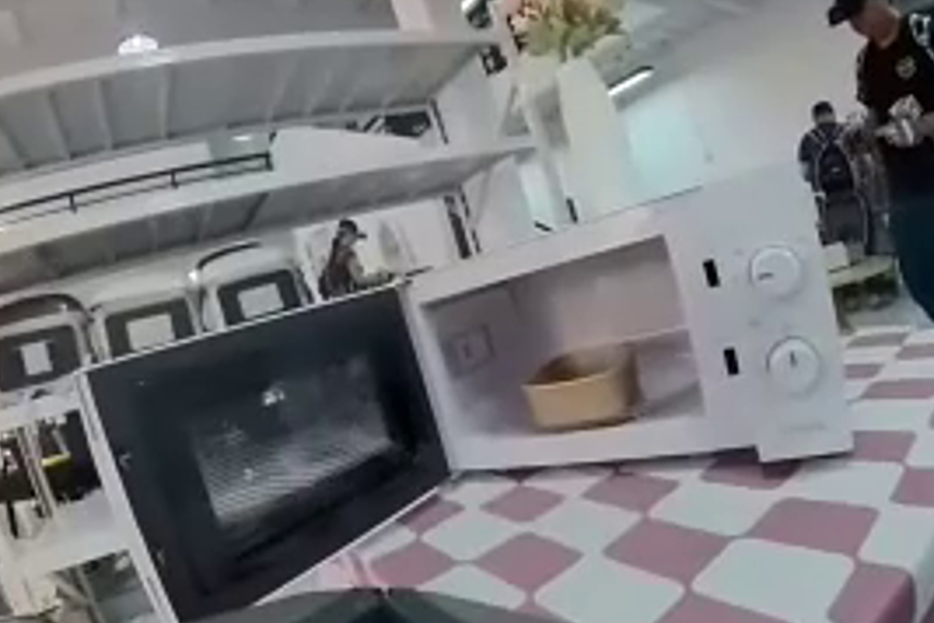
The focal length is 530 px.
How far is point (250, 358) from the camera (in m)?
0.47
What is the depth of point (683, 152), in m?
4.15
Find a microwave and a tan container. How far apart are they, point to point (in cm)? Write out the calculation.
Microwave: pixel (267, 446), depth ≈ 47.4 cm
Tan container: pixel (585, 390), depth ≈ 51.2 cm
Offset in the image plane ≈ 31.3 cm
Depth offset = 51.2 − 47.4 = 3.8 cm
Total distance = √(offset in the image plane² + depth offset²) = √(31.3² + 3.8²) = 31.5 cm
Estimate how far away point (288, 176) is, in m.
1.47
